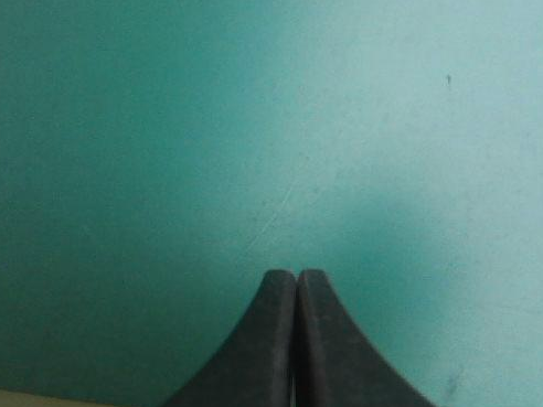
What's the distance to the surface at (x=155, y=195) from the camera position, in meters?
That's 0.285 meters.
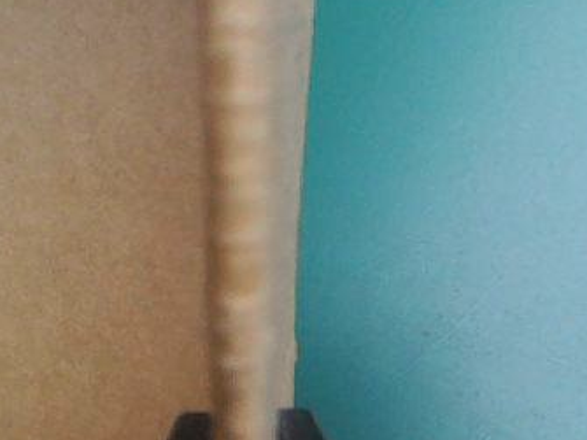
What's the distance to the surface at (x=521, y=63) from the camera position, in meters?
That's 0.412 meters.
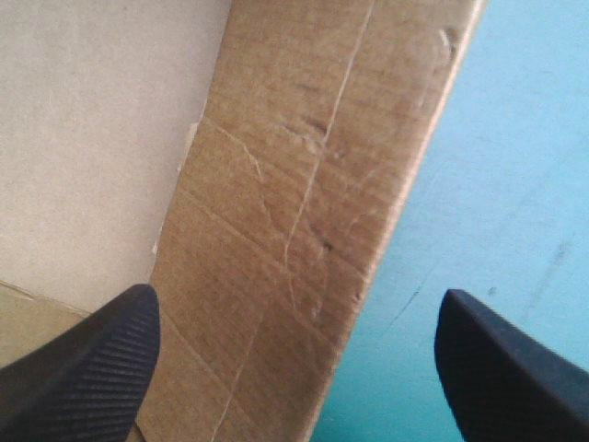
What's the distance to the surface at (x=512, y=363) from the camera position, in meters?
That's 0.085 meters.
